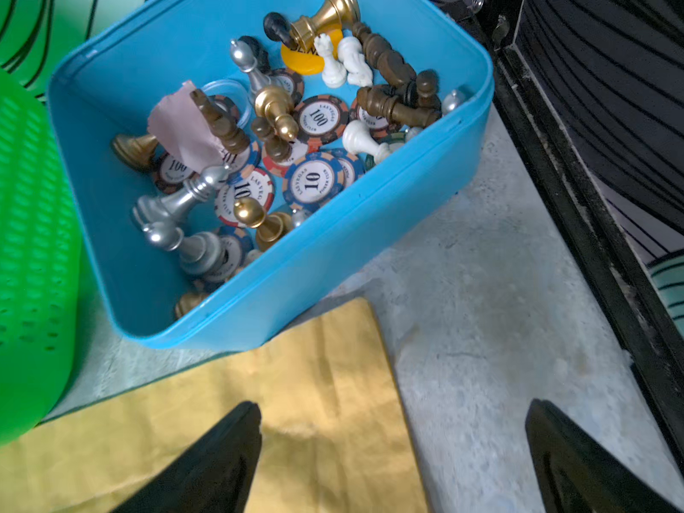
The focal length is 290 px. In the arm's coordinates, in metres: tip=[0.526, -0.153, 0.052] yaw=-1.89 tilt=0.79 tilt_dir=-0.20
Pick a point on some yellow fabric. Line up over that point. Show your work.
Yellow fabric: pixel (336, 464)
Going straight down, the gripper lands at: (399, 398)
Offset right in the picture: about -0.030 m
Offset up in the picture: about -0.028 m
Picture right, in the arm's axes = (cos(yaw), sin(yaw)) = (cos(-1.89), sin(-1.89)) = (-0.314, -0.949)
Picture up, in the arm's axes = (-sin(yaw), cos(yaw)) = (0.949, -0.314)
Move = offset right * picture right + offset up * picture up = -0.030 * (-0.314, -0.949) + (-0.028) * (0.949, -0.314) = (-0.017, 0.037) m
Goal = tip + move = (0.526, -0.153) + (-0.017, 0.037) = (0.509, -0.116) m
Length of the move = sqrt((-0.017)^2 + 0.037^2) = 0.041 m
Already lined up (within 0.02 m)? 0.041 >= 0.02, so no
